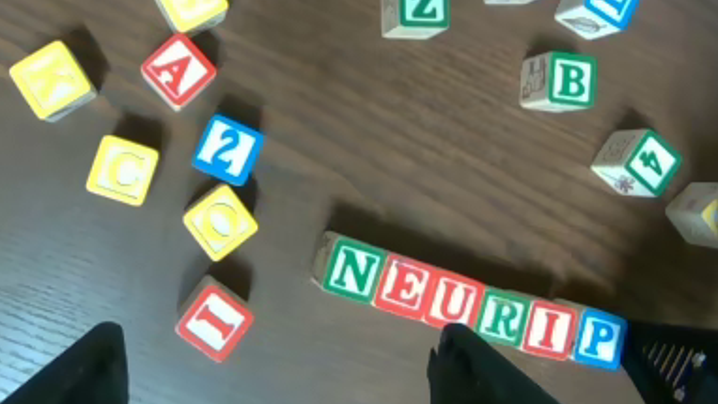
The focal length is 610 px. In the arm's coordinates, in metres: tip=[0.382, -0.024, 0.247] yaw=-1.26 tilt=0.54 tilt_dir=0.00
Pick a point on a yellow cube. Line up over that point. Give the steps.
Yellow cube: at (218, 220)
Spot straight below the gripper: (192, 233)
Error right in the picture: about 0.014 m
Error up in the picture: about 0.006 m
Picture right, in the arm's axes = (cos(yaw), sin(yaw)) = (cos(-1.26), sin(-1.26)) = (0.306, -0.952)
Picture up, in the arm's axes = (-sin(yaw), cos(yaw)) = (0.952, 0.306)
Move = error right * picture right + error up * picture up = 0.014 * (0.306, -0.952) + 0.006 * (0.952, 0.306) = (0.010, -0.011) m
Target = tip + move = (0.382, -0.024) + (0.010, -0.011) = (0.392, -0.035) m
Distance to move = sqrt(0.010^2 + (-0.011)^2) = 0.015 m
Lined up before moving (within 0.02 m)? 0.015 < 0.02, so yes
